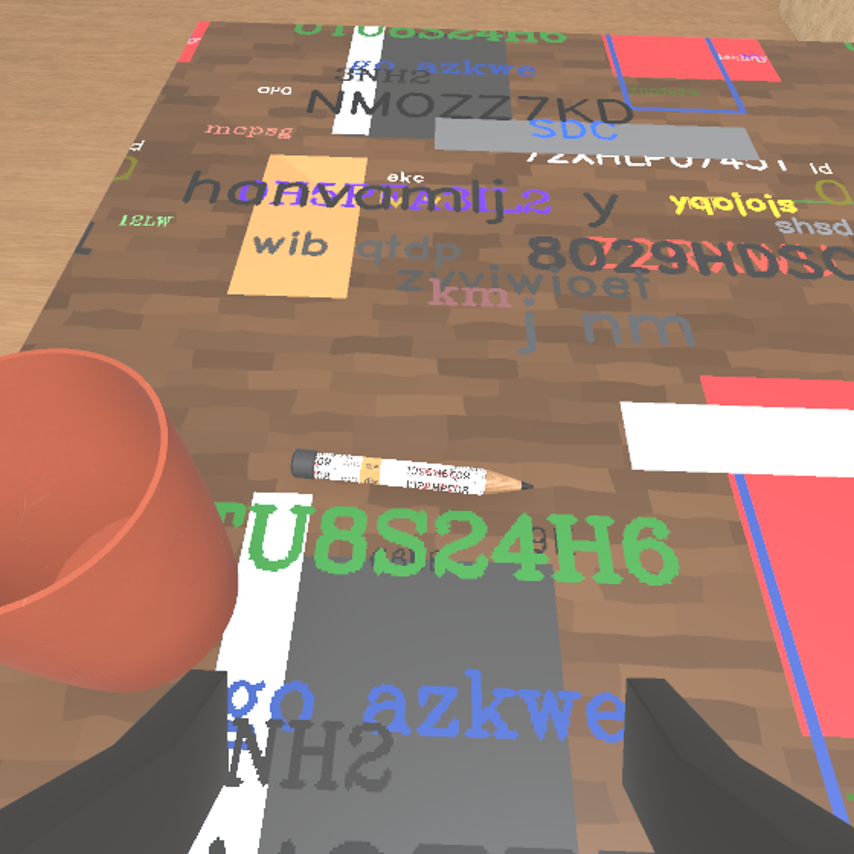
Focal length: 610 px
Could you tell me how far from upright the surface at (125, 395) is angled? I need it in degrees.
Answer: 0°
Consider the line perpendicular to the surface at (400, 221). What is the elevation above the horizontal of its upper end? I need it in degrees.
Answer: 90°
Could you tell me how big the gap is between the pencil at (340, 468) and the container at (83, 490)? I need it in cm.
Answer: 3.1 centimeters
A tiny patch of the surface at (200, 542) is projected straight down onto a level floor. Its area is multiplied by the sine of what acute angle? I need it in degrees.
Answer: 1°
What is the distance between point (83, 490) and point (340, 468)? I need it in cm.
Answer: 8.2 centimeters
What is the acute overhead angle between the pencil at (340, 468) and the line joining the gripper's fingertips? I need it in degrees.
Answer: 5°
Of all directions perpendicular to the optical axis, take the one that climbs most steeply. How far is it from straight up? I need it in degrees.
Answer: 56°
